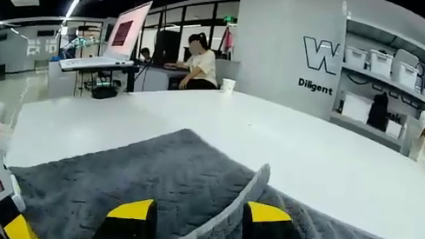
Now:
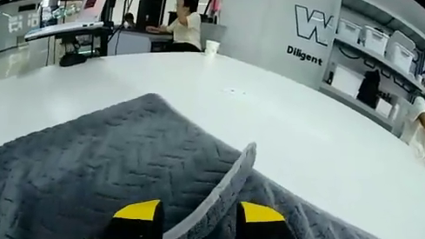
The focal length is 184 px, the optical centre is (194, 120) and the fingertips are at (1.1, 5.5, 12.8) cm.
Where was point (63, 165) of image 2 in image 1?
[125, 179]
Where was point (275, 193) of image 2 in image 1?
[285, 201]
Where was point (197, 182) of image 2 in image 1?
[229, 192]
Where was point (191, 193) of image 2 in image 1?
[223, 202]
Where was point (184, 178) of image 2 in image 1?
[219, 190]
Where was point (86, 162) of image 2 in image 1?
[143, 177]
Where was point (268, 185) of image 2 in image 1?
[280, 196]
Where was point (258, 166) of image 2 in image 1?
[272, 184]
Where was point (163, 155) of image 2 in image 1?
[203, 174]
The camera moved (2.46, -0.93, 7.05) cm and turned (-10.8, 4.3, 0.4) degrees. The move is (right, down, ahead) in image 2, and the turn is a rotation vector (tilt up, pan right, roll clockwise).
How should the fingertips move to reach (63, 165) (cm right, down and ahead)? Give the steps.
Same point in image 1: (125, 179)
Lens distortion: too large to triangulate
Estimated depth ≈ 14.1 cm
Right of the camera ≈ -12.8 cm
Down from the camera ≈ 4.4 cm
Offset = (right, down, depth) - fingertips = (-12.8, 4.4, 14.1) - (1.1, 5.5, 12.8) = (-13.9, -1.1, 1.3) cm
Between the fingers? no
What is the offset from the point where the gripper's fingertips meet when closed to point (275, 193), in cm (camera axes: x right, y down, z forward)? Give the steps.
Same point in image 1: (285, 201)
Lens distortion: too large to triangulate
Estimated depth ≈ 16.9 cm
Right of the camera ≈ 8.4 cm
Down from the camera ≈ 7.7 cm
Offset = (right, down, depth) - fingertips = (8.4, 7.7, 16.9) - (1.1, 5.5, 12.8) = (7.3, 2.2, 4.1) cm
Between the fingers? no
